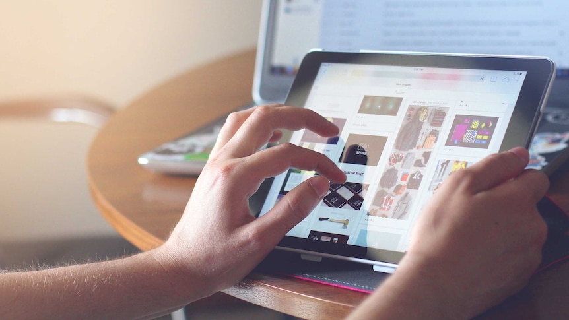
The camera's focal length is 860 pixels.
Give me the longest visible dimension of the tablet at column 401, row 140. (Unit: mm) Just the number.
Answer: 240
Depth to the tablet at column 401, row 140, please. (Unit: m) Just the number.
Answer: 0.640
